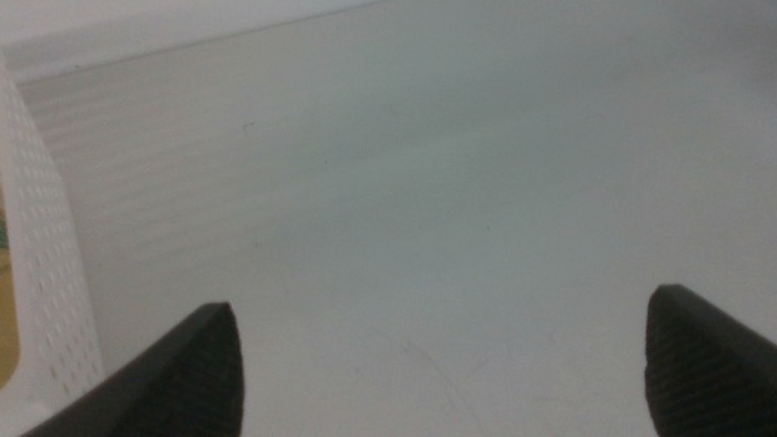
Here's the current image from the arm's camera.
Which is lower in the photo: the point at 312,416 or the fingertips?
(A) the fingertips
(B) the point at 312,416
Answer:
B
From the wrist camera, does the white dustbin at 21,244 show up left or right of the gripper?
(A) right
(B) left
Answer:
B
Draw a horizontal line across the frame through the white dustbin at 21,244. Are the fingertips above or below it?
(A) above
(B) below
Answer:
B
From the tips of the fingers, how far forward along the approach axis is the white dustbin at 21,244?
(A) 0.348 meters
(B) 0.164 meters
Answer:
B
